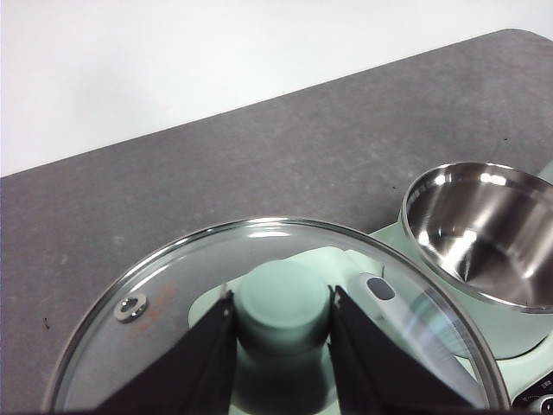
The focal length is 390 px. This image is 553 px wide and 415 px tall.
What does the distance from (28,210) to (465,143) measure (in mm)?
642

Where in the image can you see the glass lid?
(173, 285)

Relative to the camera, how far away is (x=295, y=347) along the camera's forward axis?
0.350 ft

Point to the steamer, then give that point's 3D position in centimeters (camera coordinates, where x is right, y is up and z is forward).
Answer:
[485,229], at (20.1, -2.2, 39.3)

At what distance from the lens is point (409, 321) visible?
16.8cm

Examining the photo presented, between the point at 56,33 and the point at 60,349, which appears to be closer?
the point at 60,349

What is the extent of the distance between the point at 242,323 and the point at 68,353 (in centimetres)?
7.7

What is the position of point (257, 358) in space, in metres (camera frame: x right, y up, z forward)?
(-0.007, -0.043, 0.112)

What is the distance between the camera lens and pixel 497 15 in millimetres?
850

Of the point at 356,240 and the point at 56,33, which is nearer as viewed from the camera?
the point at 356,240

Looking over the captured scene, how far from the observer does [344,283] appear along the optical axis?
0.184 meters

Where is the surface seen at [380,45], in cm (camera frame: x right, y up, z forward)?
(18.7, 31.2, 75.7)

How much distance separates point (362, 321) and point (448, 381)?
66 mm

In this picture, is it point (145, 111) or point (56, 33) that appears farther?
point (145, 111)

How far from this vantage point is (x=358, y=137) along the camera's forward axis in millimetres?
633

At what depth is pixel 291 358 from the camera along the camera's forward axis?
111mm

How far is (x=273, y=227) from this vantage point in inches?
7.72

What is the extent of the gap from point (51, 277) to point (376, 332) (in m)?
0.469

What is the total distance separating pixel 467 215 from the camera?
39.0 cm
